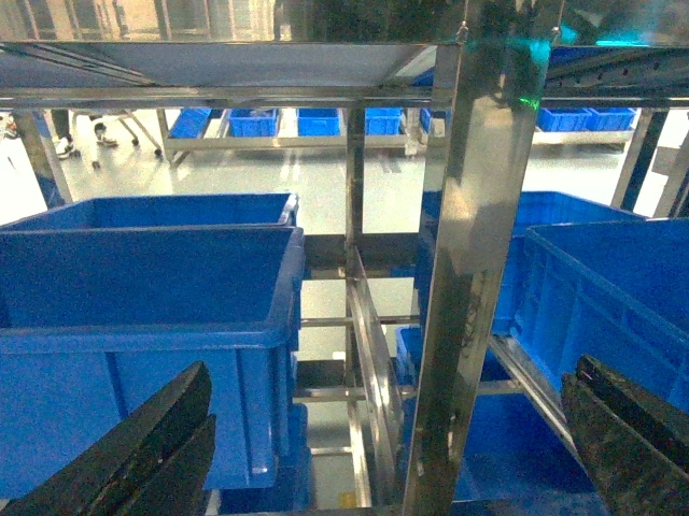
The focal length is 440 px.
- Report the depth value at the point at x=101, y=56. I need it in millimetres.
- The camera is 241 mm from the point at x=101, y=56.
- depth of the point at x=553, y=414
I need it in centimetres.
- Close to 54.5 cm.
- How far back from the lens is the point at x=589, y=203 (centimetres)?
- The camera is 91.3 cm from the point at x=589, y=203.
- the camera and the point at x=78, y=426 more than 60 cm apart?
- No
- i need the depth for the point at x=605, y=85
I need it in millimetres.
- Depth: 457 mm.
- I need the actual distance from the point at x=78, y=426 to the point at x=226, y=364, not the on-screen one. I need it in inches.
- My estimate is 5.6 in.
